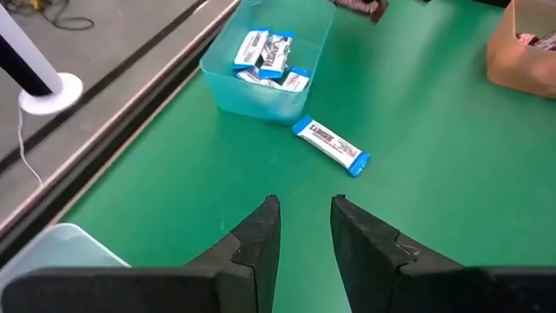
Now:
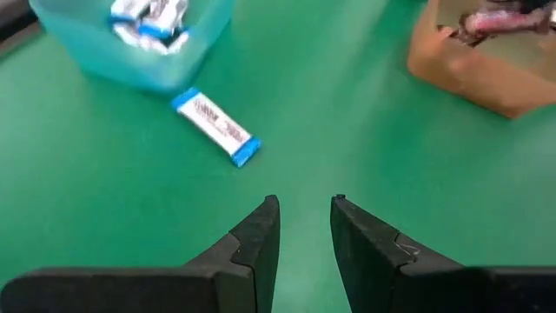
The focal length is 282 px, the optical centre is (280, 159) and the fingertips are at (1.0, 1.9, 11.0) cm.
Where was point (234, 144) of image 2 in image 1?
[349, 159]
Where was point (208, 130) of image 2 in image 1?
[325, 148]
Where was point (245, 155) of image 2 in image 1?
[358, 167]
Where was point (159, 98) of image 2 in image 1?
[280, 126]
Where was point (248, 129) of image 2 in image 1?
[357, 147]
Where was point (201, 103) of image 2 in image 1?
[315, 128]
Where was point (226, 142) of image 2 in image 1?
[342, 157]
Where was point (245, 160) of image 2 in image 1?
[359, 171]
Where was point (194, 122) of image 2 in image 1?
[312, 142]
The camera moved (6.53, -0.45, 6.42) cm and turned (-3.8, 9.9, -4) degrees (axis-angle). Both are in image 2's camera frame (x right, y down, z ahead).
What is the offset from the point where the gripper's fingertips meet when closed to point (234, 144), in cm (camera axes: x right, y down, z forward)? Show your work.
Match in image 1: (349, 159)
Lens distortion: small
Corrected for the turn = (349, 159) rotated by (3.8, -9.9, 4) degrees = (300, 144)
Disparity in x = 300 − 234 = 66 px
Pixels from centre = 300 − 280 = 20 px
Depth = (focal length × move right − pixels from centre × move ahead) ÷ disparity = (282 × 6.53 − 20 × 6.42) ÷ 66 = (1841.46 − 128.4) ÷ 66 = 1713.06 ÷ 66 = 26.0 cm
Right of the camera = (x − centre x) × depth ÷ focal length = (234 − 280) × 26.0 ÷ 282 = -4.2 cm
Down from the camera = (y − centre y) × depth ÷ focal length = (144 − 159) × 26.0 ÷ 282 = -1.4 cm
From the fingertips = (right, down, depth) − fingertips = (-4.2, -1.4, 26.0) − (1.0, 1.9, 11.0) = (-5.2, -3.3, 15.0) cm
Between the fingers? no
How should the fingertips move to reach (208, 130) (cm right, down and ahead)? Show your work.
Match in image 1: (325, 148)
Lens distortion: small
Corrected for the turn = (325, 148) rotated by (3.8, -9.9, 4) degrees = (277, 131)
Disparity in x = 277 − 208 = 69 px
Pixels from centre = 277 − 280 = -3 px
Depth = (focal length × move right − pixels from centre × move ahead) ÷ disparity = (282 × 6.53 − (-3) × 6.42) ÷ 69 = (1841.46 − (-19.26)) ÷ 69 = 1860.72 ÷ 69 = 27.0 cm
Right of the camera = (x − centre x) × depth ÷ focal length = (208 − 280) × 27.0 ÷ 282 = -6.9 cm
Down from the camera = (y − centre y) × depth ÷ focal length = (130 − 159) × 27.0 ÷ 282 = -2.8 cm
From the fingertips = (right, down, depth) − fingertips = (-6.9, -2.8, 27.0) − (1.0, 1.9, 11.0) = (-7.9, -4.7, 16.0) cm
Between the fingers? no
